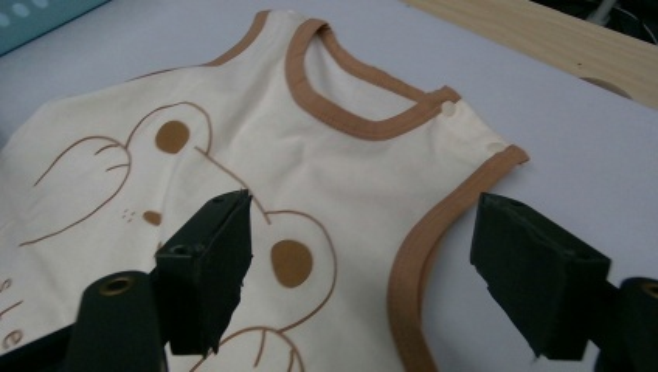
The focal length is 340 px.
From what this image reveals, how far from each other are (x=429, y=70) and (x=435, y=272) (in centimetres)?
13.8

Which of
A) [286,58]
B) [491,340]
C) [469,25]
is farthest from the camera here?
[469,25]

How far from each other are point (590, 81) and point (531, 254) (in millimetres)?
235

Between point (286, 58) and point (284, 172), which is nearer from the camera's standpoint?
point (284, 172)

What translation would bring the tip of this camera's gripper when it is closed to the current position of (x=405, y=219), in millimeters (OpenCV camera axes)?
(30, 10, 58)

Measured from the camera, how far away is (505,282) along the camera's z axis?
3.31 inches

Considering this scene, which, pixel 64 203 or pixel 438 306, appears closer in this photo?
pixel 438 306

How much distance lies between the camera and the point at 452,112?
204 millimetres

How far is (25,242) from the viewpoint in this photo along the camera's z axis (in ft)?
0.59

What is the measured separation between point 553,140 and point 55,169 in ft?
0.97

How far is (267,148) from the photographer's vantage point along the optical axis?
201 millimetres

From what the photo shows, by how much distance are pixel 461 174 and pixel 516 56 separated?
0.356 feet

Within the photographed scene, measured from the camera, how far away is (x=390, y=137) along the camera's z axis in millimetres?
198

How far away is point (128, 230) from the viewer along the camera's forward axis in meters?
0.18

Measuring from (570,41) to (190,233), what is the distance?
1.031 ft

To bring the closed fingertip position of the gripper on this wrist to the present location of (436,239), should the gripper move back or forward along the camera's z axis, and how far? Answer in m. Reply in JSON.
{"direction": "forward", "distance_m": 0.048}

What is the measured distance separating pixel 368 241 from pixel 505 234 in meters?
0.09

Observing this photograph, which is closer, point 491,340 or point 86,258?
point 491,340

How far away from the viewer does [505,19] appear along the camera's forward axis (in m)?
0.28

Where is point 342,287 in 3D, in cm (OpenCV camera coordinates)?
(0.6, 4.7, 15.5)

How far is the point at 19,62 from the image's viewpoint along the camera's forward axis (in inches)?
10.36

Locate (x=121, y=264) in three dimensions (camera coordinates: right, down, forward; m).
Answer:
(-0.104, 0.039, 0.169)

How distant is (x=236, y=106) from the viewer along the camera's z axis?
0.718 feet

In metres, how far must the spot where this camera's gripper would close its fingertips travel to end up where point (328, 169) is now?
0.08

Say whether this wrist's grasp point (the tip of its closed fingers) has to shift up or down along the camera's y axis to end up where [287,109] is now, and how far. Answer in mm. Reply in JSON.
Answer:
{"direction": "up", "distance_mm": 55}

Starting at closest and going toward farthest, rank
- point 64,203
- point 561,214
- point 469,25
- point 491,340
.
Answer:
point 491,340
point 561,214
point 64,203
point 469,25

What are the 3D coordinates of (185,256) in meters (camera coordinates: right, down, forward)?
(-0.028, 0.014, 0.065)
